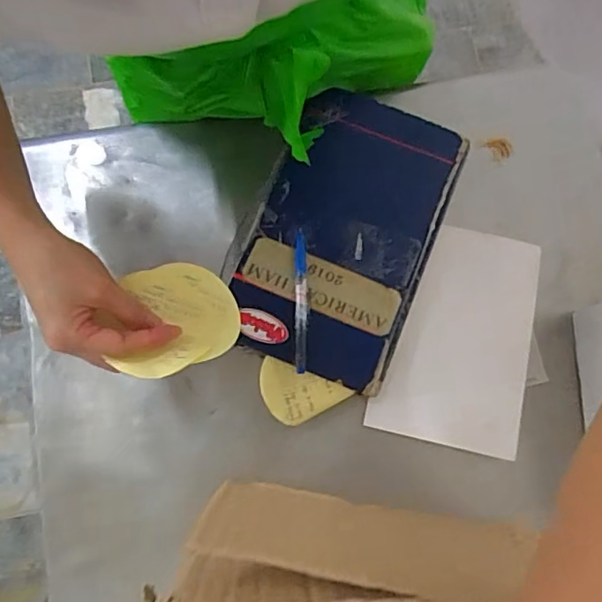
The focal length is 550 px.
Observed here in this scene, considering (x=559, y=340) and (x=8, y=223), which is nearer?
(x=8, y=223)

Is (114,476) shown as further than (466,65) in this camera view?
No

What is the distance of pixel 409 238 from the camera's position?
0.518 meters

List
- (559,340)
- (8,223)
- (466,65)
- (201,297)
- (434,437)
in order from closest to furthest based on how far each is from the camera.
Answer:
(8,223) → (201,297) → (434,437) → (559,340) → (466,65)

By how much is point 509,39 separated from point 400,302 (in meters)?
1.145

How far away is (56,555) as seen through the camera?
0.493 m

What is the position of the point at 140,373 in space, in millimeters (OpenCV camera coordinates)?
(-110, 50, 376)

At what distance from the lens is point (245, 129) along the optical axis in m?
0.636

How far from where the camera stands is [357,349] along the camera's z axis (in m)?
0.498

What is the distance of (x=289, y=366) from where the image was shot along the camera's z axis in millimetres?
499

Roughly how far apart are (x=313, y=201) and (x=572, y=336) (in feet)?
0.954

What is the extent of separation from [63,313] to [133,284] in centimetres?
6.3

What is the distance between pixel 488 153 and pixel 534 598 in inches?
19.31

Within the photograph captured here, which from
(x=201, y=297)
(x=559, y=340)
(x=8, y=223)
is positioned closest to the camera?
(x=8, y=223)

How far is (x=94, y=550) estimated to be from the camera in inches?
19.61

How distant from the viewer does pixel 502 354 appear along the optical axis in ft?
1.691

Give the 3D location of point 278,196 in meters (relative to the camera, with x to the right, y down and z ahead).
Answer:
(-0.022, -0.101, 0.528)

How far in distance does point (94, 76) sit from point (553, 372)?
1.308 metres

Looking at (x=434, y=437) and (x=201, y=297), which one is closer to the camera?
(x=201, y=297)

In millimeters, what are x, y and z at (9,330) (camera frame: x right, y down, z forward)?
(-676, 68, 1263)

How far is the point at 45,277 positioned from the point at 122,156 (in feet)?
0.815

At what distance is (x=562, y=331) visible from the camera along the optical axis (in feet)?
1.806

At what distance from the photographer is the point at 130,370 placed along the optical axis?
374 millimetres
